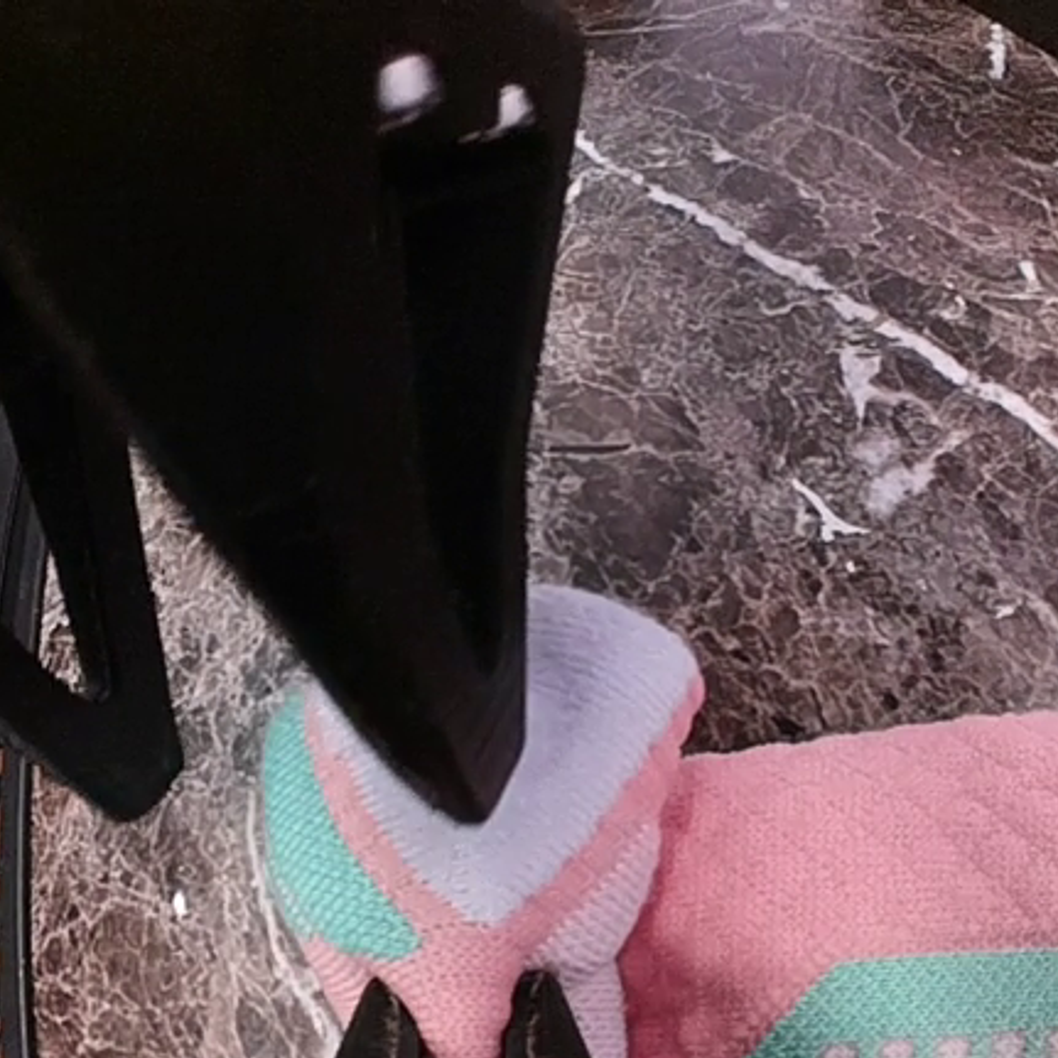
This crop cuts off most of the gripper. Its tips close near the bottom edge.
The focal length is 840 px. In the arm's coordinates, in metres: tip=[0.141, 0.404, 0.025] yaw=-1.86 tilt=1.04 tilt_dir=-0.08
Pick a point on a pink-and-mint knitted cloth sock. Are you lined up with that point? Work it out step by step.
Pink-and-mint knitted cloth sock: at (941, 951)
Going straight down, the gripper lands at: (461, 1017)
Offset right in the image ~ 0.060 m
Offset up in the image ~ 0.002 m
Image right, in the arm's axes = (cos(yaw), sin(yaw)) = (cos(-1.86), sin(-1.86)) = (-0.285, -0.958)
Image up, in the arm's axes = (-sin(yaw), cos(yaw)) = (0.958, -0.285)
Move = offset right * image right + offset up * image up = 0.060 * (-0.285, -0.958) + 0.002 * (0.958, -0.285) = (-0.015, -0.058) m
New position = tip + move = (0.141, 0.404) + (-0.015, -0.058) = (0.126, 0.346) m
Distance to move = sqrt((-0.015)**2 + (-0.058)**2) = 0.060 m
Lined up (within 0.02 m)? 0.060 >= 0.02, so no
